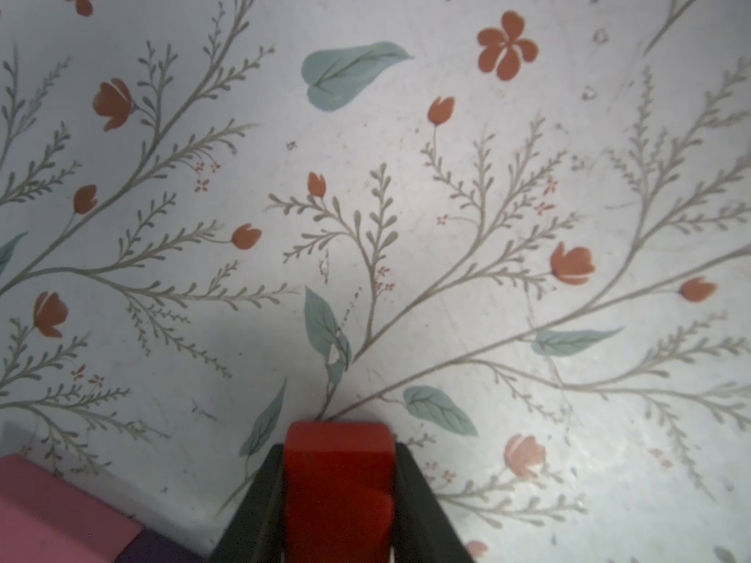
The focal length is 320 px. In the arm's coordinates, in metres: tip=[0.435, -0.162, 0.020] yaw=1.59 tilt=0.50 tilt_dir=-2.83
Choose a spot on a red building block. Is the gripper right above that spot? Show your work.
Red building block: pixel (338, 487)
Going straight down, the gripper lands at: (335, 459)
Gap right in the image ≈ 0.003 m
Gap up in the image ≈ 0.001 m
Image right, in the arm's axes = (cos(yaw), sin(yaw)) = (cos(1.59), sin(1.59)) = (-0.019, 1.000)
Image up, in the arm's axes = (-sin(yaw), cos(yaw)) = (-1.000, -0.019)
Move = gap right · image right + gap up · image up = 0.003 · (-0.019, 1.000) + 0.001 · (-1.000, -0.019) = (-0.001, 0.003) m
New position = tip + move = (0.435, -0.162) + (-0.001, 0.003) = (0.434, -0.159) m
Length of the move = √((-0.001)² + 0.003²) = 0.003 m
Lined up (within 0.02 m)? 0.003 < 0.02, so yes
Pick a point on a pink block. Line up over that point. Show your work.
Pink block: pixel (31, 507)
Going straight down, the gripper lands at: (335, 459)
Gap right in the image ≈ -0.100 m
Gap up in the image ≈ -0.018 m
Image right, in the arm's axes = (cos(yaw), sin(yaw)) = (cos(1.59), sin(1.59)) = (-0.019, 1.000)
Image up, in the arm's axes = (-sin(yaw), cos(yaw)) = (-1.000, -0.019)
Move = gap right · image right + gap up · image up = -0.100 · (-0.019, 1.000) + (-0.018) · (-1.000, -0.019) = (0.020, -0.100) m
New position = tip + move = (0.435, -0.162) + (0.020, -0.100) = (0.455, -0.262) m
Length of the move = √(0.020² + (-0.100)²) = 0.102 m
Lined up before the move (within 0.02 m)? 0.102 ≥ 0.02, so no
